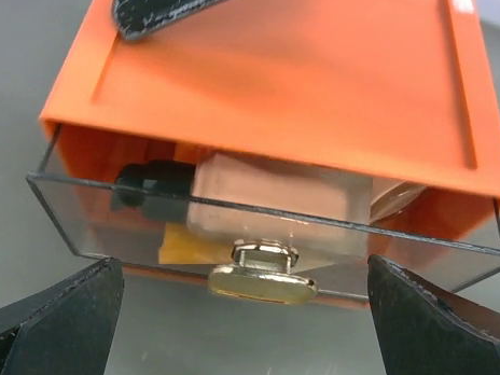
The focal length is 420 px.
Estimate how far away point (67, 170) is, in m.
0.159
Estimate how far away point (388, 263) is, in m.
0.135
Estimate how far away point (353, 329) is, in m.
0.266
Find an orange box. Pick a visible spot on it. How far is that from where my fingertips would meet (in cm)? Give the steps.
Where the fingertips would meet: at (243, 267), depth ≈ 14.9 cm
Orange box: at (348, 66), depth ≈ 16.7 cm
Ahead = object depth - fingertip depth = 16.7 - 14.9 = 1.8 cm
Right of the fingertips ≈ 4.2 cm
Down from the fingertips ≈ -7.7 cm
Total distance = √(ahead² + right² + down²) = √(1.8² + 4.2² + (-7.7)²) = 9.0 cm
